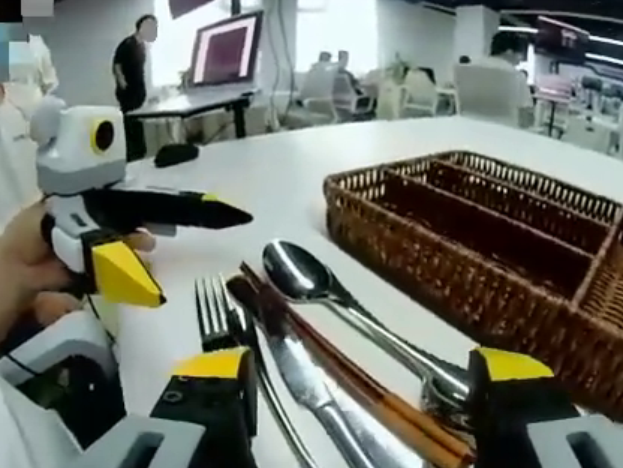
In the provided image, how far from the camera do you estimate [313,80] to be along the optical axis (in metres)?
2.797

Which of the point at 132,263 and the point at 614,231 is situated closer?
the point at 132,263

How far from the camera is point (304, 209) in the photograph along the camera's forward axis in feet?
1.245

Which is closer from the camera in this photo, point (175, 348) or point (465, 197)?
point (175, 348)

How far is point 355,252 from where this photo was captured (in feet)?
0.951

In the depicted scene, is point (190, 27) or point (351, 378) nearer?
point (351, 378)

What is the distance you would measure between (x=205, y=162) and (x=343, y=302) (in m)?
0.475

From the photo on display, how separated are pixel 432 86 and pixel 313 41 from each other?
1865 millimetres

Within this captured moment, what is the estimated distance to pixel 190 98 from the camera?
31.81 inches

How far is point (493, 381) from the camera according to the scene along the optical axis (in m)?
0.073

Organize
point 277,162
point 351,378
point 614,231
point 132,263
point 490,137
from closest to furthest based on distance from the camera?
point 132,263
point 351,378
point 614,231
point 277,162
point 490,137

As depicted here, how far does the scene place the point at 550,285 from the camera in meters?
0.199

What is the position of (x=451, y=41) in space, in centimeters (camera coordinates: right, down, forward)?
(247.3, -357.5, 464.5)

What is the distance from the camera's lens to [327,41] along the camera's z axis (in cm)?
402.6

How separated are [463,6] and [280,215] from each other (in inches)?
236.74

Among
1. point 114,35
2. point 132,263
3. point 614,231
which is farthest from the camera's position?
point 114,35

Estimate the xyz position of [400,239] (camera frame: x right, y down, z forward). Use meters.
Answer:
(0.067, 0.004, 0.231)

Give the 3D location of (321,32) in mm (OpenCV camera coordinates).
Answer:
(52, -2919, 3951)

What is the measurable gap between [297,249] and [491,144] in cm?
69.0

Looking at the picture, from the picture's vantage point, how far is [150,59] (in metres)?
3.107

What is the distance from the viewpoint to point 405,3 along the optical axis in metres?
4.096

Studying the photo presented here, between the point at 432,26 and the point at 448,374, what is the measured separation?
19.665ft

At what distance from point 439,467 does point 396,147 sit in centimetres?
62.1
